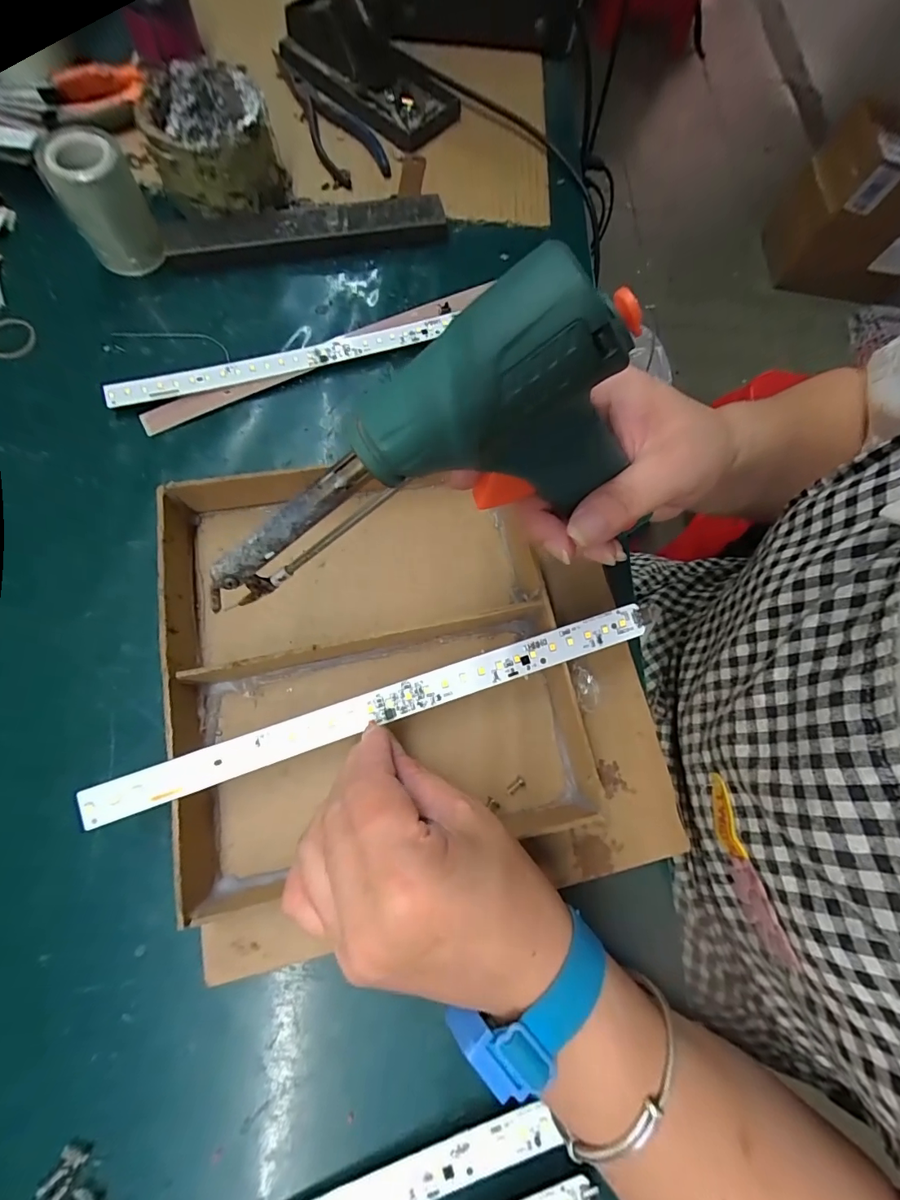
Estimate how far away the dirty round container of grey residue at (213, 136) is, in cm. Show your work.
Edges: (182, 60), (233, 213)
True span ≈ 11.8 cm
Apparent span = √((233 − 182)² + (213 − 60)²) = 161 px
Focal length ≈ 470 px
Distance = focal length × true span / apparent span = 470 × 11.8 / 161 = 34.4 cm
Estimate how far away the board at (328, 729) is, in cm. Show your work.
Edges: (79, 814), (640, 616)
True span ≈ 30.0 cm
Apparent span = √((640 − 79)² + (814 − 616)²) = 595 px
Distance = focal length × true span / apparent span = 470 × 30.0 / 595 = 23.7 cm
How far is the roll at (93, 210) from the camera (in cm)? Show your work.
Edges: (57, 130), (152, 273)
True span ≈ 11.8 cm
Apparent span = √((152 − 57)² + (273 − 130)²) = 172 px
Distance = focal length × true span / apparent span = 470 × 11.8 / 172 = 32.2 cm
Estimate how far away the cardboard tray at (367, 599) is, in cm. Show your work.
Edges: (272, 470), (272, 900)
True span ≈ 24.0 cm
Apparent span = 900 − 470 = 430 px
Distance = focal length × true span / apparent span = 470 × 24.0 / 430 = 26.2 cm
